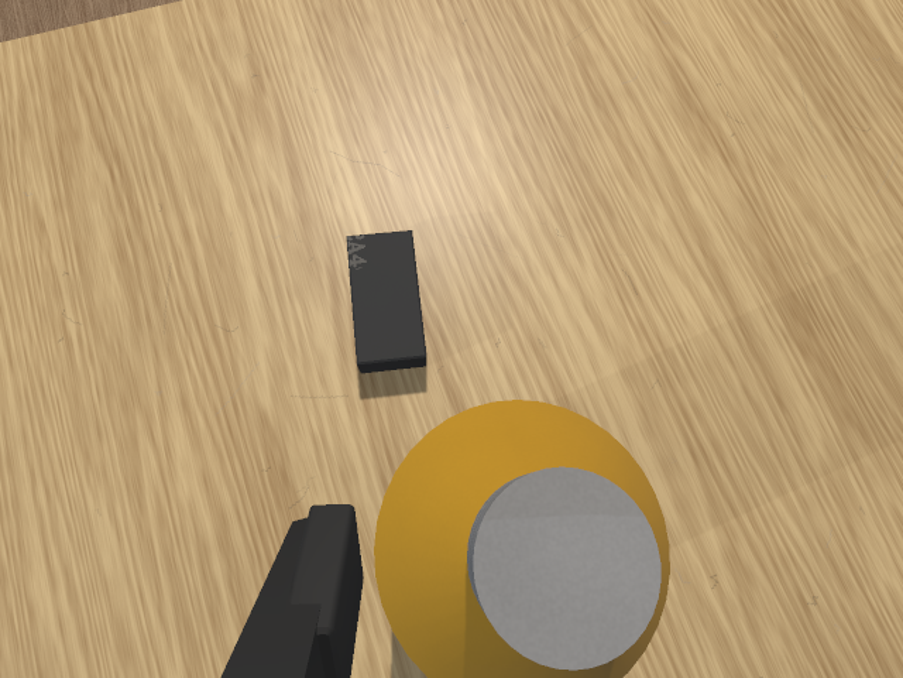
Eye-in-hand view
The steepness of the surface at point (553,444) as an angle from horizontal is 52°.
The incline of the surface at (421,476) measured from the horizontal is 53°.
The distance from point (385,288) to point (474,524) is 5.6 in.
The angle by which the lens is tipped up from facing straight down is 16°.
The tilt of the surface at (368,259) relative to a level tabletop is 0°.
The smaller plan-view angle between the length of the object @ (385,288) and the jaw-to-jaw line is 84°.
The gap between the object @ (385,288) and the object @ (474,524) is 1.3 in.
